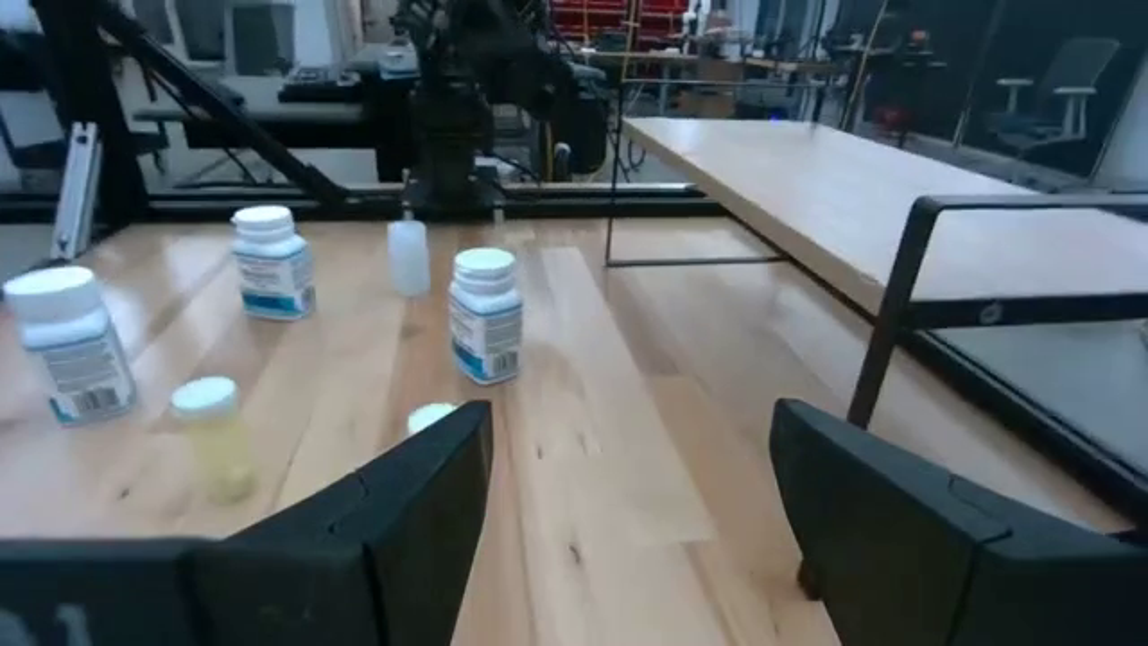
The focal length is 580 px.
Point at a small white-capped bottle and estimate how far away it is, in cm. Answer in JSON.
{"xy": [485, 293], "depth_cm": 37.8}
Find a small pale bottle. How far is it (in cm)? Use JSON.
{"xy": [205, 401], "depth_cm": 27.1}
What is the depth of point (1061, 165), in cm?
330.9
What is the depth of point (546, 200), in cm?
76.4
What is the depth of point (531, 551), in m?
0.282
